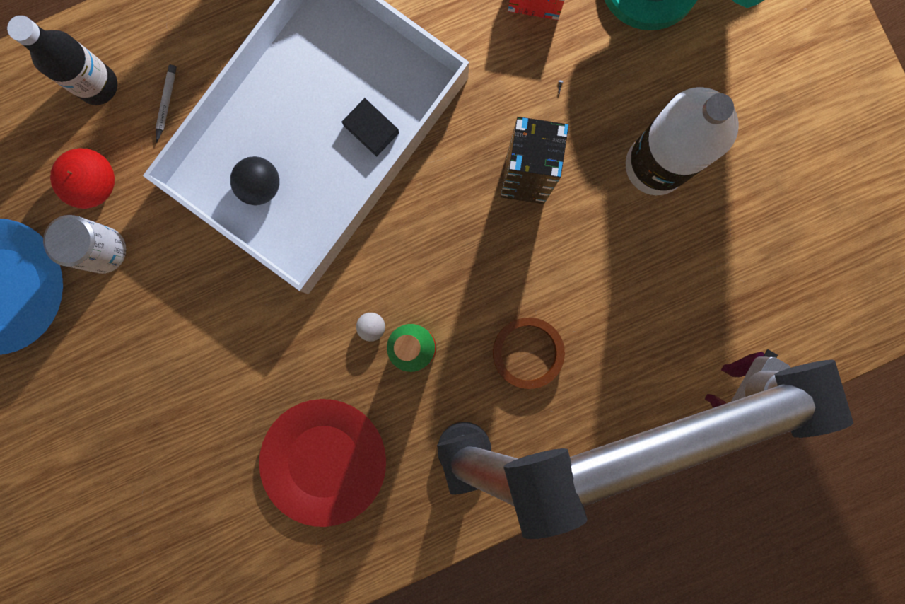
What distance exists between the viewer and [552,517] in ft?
2.453

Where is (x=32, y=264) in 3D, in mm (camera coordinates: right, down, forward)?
(-589, -52, 1293)

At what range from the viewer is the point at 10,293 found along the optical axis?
1.291 metres

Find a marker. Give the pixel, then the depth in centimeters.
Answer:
(165, 100), 129.7 centimeters

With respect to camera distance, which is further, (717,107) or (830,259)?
(830,259)

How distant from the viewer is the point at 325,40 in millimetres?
1309

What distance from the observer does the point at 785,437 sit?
2161mm

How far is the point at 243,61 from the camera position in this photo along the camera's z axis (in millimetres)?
1263

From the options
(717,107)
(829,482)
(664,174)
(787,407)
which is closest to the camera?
(787,407)

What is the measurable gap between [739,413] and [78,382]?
90.6 centimetres

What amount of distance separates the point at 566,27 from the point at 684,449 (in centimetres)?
73.0

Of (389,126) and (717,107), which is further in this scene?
(389,126)

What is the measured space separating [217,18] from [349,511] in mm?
719

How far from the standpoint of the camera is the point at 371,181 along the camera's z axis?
129.9 centimetres

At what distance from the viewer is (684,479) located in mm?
2157

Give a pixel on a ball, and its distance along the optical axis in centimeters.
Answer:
(370,327), 125.2 centimeters

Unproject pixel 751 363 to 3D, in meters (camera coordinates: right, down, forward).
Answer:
(0.349, 0.072, 1.074)

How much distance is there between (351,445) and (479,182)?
16.11 inches

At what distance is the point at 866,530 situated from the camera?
2.150 m
